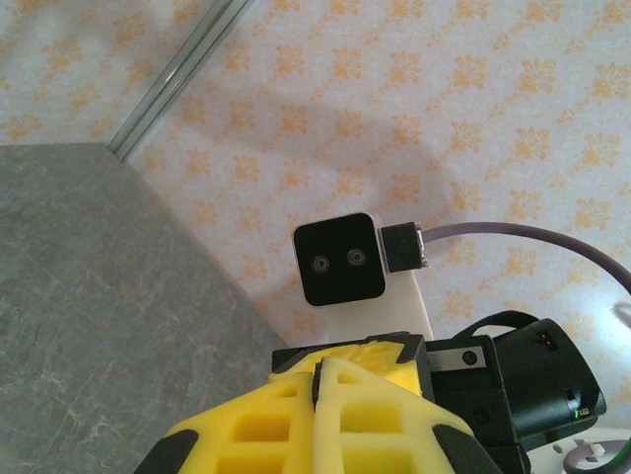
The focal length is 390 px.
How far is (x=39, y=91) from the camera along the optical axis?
1.651ft

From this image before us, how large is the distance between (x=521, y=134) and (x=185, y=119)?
1.852 feet

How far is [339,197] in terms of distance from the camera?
676 millimetres

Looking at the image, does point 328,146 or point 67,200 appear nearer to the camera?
point 67,200

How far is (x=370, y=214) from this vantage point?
179 millimetres

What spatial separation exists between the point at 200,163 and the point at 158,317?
1.022ft

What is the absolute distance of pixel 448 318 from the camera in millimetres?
684

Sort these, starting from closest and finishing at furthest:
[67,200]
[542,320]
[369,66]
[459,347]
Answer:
[459,347], [542,320], [67,200], [369,66]

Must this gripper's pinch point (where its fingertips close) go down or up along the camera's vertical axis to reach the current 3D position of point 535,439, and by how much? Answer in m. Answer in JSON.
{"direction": "down", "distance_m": 0.078}

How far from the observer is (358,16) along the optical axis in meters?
0.60

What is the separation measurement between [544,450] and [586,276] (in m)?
0.45

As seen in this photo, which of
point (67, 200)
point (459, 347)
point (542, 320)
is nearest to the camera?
point (459, 347)

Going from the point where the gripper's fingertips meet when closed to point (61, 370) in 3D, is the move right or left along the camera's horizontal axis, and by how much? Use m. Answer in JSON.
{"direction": "left", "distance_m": 0.257}

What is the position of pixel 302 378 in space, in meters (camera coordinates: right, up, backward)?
(-0.002, -0.030, -0.083)

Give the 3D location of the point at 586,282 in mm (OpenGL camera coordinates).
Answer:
(441, -72, -614)

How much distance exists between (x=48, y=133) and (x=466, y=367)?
65.5 cm

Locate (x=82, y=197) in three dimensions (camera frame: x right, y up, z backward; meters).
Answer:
(-0.342, 0.061, -0.576)

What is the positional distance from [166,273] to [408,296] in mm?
498

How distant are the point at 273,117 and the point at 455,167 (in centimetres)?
31.5

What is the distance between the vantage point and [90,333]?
1.462 ft

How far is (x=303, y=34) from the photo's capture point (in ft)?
2.04

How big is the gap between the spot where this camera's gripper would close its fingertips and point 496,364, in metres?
0.11

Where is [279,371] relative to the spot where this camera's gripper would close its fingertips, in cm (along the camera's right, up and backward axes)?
(-1.2, -1.2, -4.1)

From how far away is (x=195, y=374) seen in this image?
1.705ft

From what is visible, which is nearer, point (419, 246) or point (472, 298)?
point (419, 246)

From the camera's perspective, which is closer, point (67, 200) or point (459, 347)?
point (459, 347)

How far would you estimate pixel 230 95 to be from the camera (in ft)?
2.22
